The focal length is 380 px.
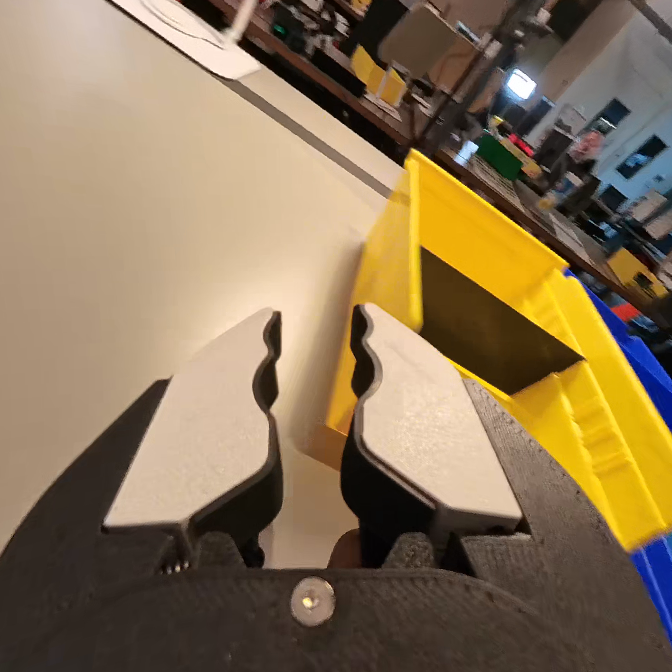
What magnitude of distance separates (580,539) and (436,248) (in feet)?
1.317

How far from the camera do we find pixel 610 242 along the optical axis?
14.570 ft

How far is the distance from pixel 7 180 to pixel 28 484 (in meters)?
0.188

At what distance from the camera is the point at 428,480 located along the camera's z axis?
0.230 ft

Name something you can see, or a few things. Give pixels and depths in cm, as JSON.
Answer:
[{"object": "yellow bin", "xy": [604, 439], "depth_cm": 28.7}]

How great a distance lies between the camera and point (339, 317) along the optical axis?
0.323m

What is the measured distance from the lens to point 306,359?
0.272m

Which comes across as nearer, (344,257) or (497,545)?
(497,545)

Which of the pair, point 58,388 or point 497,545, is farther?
point 58,388

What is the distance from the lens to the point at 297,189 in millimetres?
424

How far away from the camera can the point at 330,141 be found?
58.5 cm

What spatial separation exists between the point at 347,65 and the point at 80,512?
2.334 meters

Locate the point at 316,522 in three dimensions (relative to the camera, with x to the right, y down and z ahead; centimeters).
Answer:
(-1.1, 9.8, 20.2)

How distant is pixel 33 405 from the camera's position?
16.1 cm

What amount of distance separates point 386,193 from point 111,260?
0.442 m

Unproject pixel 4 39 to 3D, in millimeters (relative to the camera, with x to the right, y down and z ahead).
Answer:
(-270, -242, 300)

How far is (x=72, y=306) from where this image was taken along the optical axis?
0.198 meters
